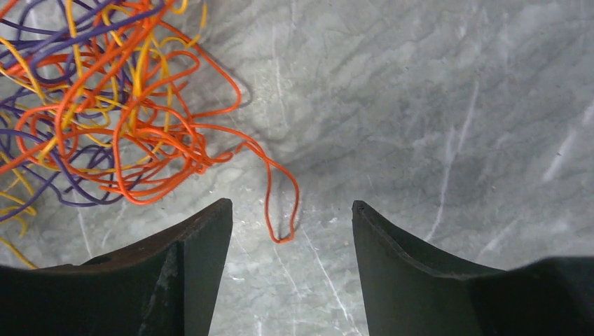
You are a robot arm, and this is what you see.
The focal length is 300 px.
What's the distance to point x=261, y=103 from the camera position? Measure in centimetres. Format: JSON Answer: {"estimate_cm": 15.8}
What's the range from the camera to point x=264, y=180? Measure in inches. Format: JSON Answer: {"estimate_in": 6.7}
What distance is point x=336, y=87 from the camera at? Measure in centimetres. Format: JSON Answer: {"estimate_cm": 14.8}
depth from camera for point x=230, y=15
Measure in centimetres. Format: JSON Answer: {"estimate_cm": 14.7}
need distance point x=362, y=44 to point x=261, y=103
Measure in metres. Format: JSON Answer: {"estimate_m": 0.057}
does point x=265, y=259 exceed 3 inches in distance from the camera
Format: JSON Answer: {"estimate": true}
